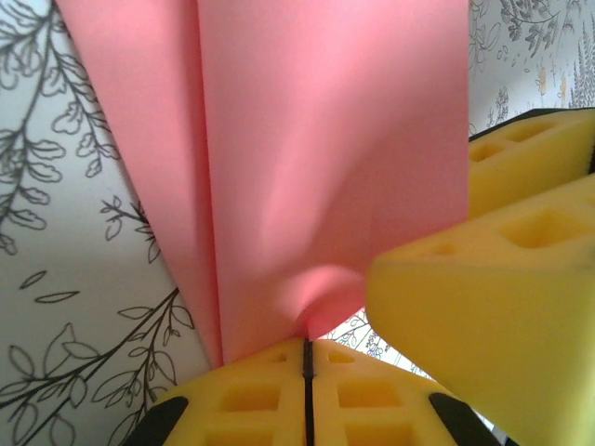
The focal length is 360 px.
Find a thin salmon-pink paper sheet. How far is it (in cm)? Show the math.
Pixel: (290, 132)
Edges: (133, 182), (467, 182)
Size in pixels = 467 - 133 = 334 px
True size ~ 6.8 cm
Depth = focal length * true size / size in pixels = 360 * 6.8 / 334 = 7.3 cm
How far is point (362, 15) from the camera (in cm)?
6.8
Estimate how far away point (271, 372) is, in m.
0.072
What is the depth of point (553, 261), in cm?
4.8
